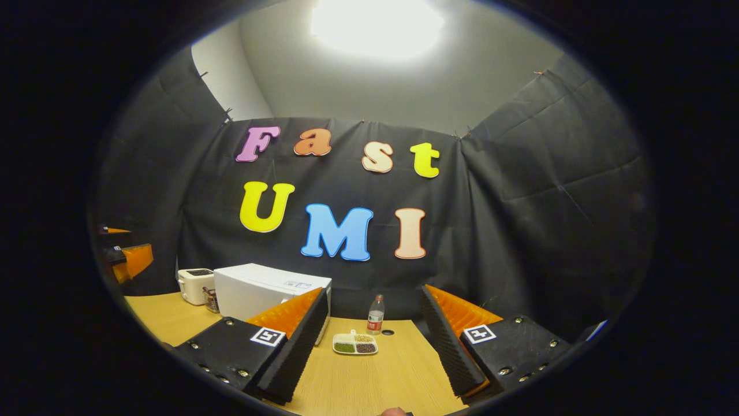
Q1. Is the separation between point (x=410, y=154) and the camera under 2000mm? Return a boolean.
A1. True

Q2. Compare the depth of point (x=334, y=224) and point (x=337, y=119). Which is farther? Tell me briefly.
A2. Point (x=337, y=119) is the more distant one.

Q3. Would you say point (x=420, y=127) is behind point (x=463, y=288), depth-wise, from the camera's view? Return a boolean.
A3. True

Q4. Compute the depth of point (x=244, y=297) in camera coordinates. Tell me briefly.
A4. 448mm from the camera.

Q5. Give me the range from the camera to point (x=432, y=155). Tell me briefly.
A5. Point (x=432, y=155) sits about 1055mm away.

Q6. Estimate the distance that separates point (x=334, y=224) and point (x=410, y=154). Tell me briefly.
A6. About 642mm apart.

